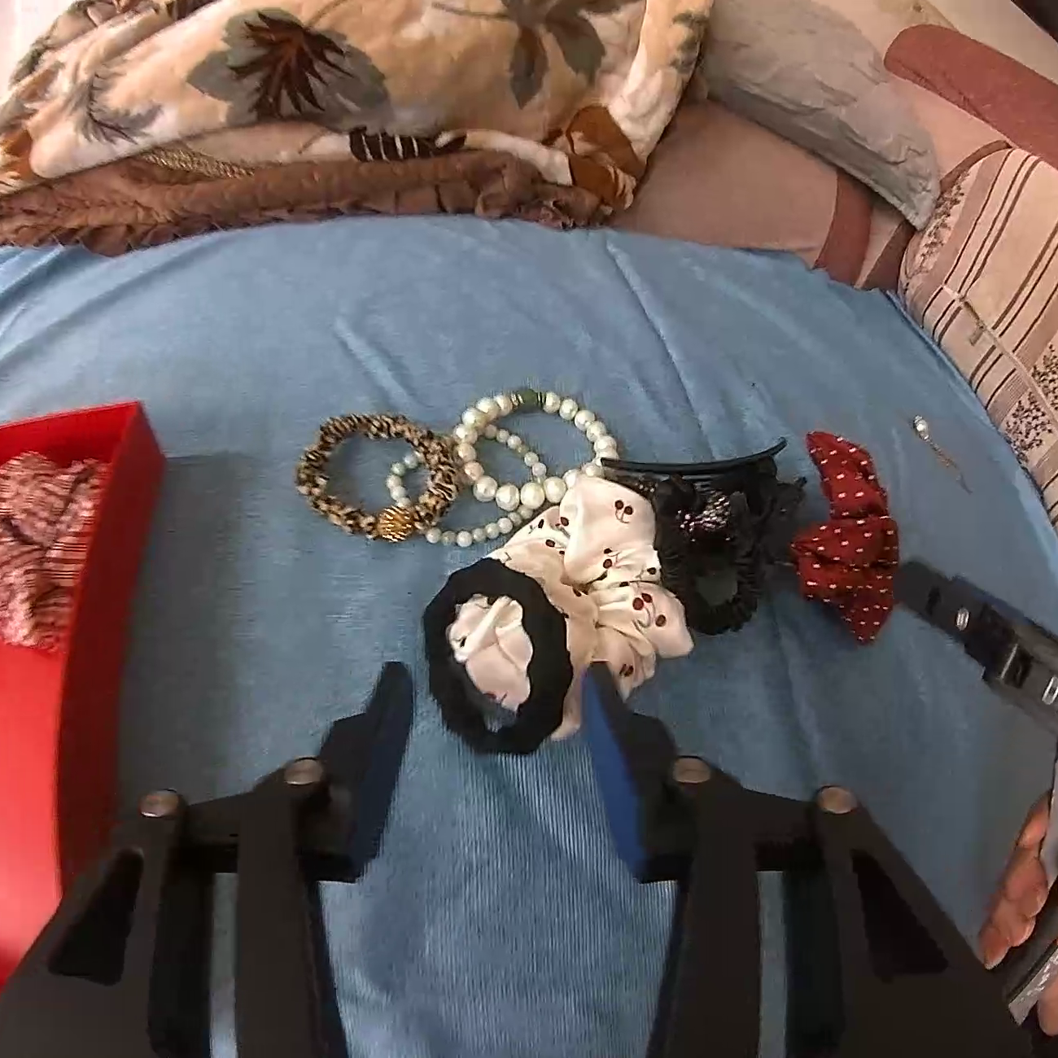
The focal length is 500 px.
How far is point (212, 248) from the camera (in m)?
0.273
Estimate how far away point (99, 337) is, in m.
0.213
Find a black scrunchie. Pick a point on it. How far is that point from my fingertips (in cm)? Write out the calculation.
Where the fingertips would meet: at (497, 675), depth ≈ 13.1 cm
Black scrunchie: at (549, 670), depth ≈ 12.3 cm
Ahead = object depth − fingertip depth = 12.3 − 13.1 = -0.8 cm
Right of the fingertips ≈ 1.3 cm
Down from the fingertips ≈ -0.3 cm
Straight-line distance = √(ahead² + right² + down²) = √((-0.8)² + 1.3² + (-0.3)²) = 1.6 cm
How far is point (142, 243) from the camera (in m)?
0.273
